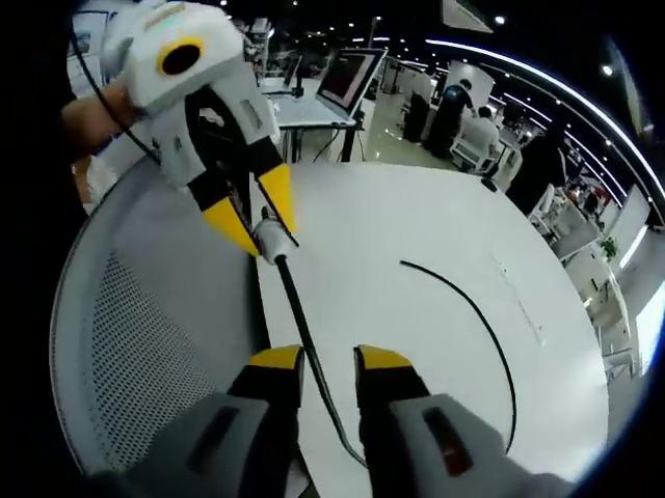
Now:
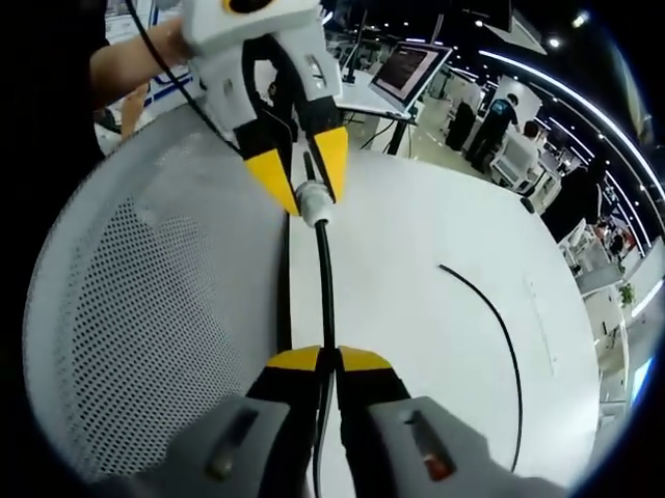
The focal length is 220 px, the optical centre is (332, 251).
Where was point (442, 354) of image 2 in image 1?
[415, 343]
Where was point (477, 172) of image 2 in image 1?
[437, 160]
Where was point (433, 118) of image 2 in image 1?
[389, 114]
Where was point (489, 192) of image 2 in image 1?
[449, 180]
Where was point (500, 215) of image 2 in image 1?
[460, 200]
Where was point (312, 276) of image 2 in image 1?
[281, 293]
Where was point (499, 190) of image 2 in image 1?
[459, 176]
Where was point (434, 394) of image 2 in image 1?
hidden
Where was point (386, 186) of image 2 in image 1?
[341, 195]
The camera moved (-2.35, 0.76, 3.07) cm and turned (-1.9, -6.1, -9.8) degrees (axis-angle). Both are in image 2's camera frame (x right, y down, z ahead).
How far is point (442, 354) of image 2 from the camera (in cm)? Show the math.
Same point in image 1: (415, 343)
Lens distortion: too large to triangulate
Estimated depth ≈ 26.9 cm
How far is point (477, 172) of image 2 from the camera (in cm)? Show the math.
Same point in image 1: (437, 160)
Lens distortion: too large to triangulate
Estimated depth ≈ 260.9 cm
